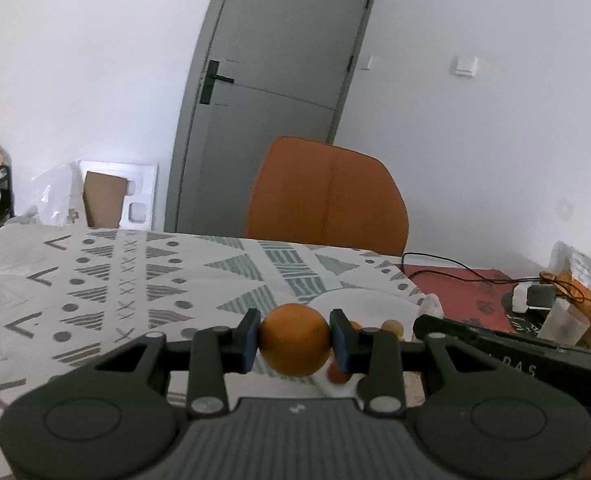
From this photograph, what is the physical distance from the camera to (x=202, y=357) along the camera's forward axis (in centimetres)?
8.0

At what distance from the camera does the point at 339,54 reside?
149.4 centimetres

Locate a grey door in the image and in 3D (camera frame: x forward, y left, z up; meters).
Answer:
[276, 94], at (1.494, 0.104, 0.780)

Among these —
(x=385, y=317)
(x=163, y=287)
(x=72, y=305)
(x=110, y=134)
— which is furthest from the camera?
(x=110, y=134)

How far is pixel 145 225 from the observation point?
4.993 feet

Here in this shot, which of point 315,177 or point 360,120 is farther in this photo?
point 360,120

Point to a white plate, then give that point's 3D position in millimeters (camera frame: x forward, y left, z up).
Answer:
(365, 302), at (351, -84, -74)

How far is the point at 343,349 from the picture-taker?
10.3 centimetres

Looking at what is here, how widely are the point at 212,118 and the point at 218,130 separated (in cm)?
7.6

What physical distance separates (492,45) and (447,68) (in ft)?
0.760

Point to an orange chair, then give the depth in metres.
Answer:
(329,192), 0.806 metres

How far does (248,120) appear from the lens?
1511 mm

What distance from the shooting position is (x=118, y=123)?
1.274 m

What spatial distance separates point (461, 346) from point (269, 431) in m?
0.068

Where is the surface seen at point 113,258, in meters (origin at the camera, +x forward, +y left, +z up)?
(0.338, 0.232, -0.023)

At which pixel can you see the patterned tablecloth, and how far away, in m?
(137, 290), 0.299 m

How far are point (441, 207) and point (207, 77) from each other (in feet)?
4.068

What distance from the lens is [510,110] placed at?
727 mm

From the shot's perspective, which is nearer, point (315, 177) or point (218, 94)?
point (315, 177)

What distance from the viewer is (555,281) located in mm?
511

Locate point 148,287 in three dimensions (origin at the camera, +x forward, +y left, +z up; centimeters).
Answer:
(30.8, 16.4, -5.3)
